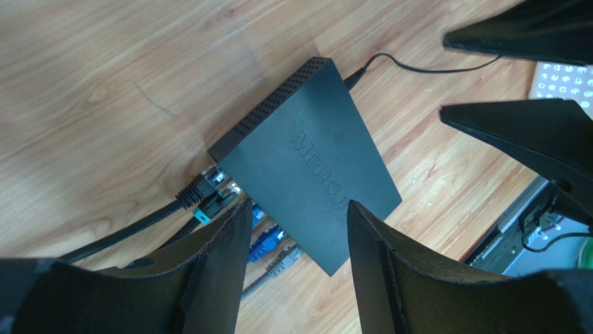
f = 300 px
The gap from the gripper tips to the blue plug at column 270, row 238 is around 3.6 in.
